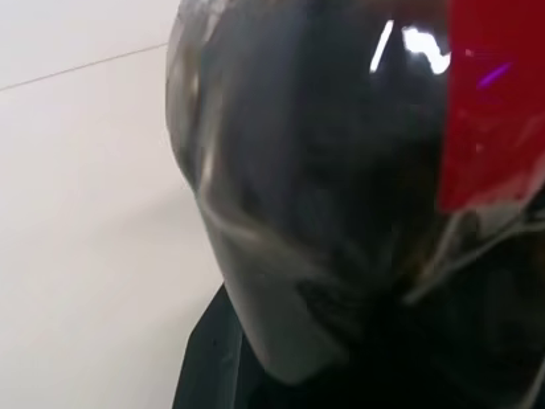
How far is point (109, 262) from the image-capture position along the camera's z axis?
171 millimetres

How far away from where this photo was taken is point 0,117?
22.9 centimetres

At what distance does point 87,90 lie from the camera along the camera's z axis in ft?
0.797

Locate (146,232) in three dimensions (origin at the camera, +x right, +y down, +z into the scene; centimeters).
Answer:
(-4.2, 0.9, 17.9)

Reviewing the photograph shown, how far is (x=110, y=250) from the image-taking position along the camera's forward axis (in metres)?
0.175

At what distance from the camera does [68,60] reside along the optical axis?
264 mm

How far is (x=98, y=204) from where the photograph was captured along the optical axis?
7.46 inches

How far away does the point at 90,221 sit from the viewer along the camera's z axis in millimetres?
184

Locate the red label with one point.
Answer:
(519, 24)

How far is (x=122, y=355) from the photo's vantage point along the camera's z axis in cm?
15.0

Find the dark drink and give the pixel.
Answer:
[334,183]
